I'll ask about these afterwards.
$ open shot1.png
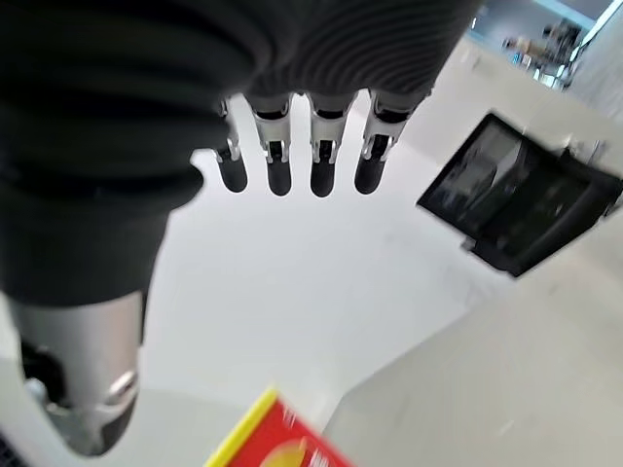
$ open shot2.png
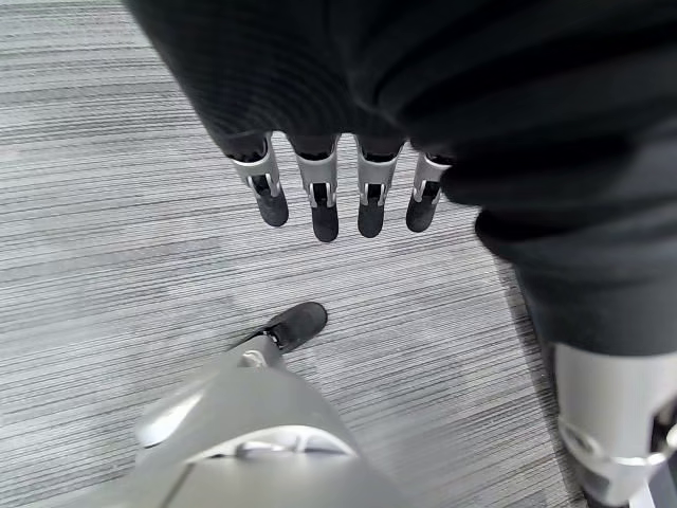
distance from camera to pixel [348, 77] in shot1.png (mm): 79
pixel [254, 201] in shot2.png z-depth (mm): 571
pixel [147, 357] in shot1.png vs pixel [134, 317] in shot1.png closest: pixel [134, 317] in shot1.png
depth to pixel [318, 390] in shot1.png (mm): 671
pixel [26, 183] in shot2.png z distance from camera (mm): 503
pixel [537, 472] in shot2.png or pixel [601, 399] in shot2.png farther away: pixel [537, 472] in shot2.png
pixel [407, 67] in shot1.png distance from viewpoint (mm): 78
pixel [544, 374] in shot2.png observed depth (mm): 632
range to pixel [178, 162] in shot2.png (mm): 552
